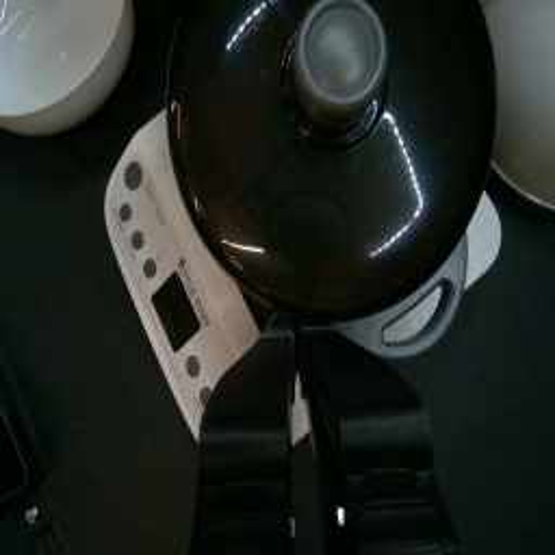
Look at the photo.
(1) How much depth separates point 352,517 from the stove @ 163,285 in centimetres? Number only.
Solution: 10.5
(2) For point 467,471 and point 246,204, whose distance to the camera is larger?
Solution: point 467,471
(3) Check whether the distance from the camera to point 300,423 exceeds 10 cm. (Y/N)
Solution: Y.
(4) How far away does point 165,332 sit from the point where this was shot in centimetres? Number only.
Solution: 17.6
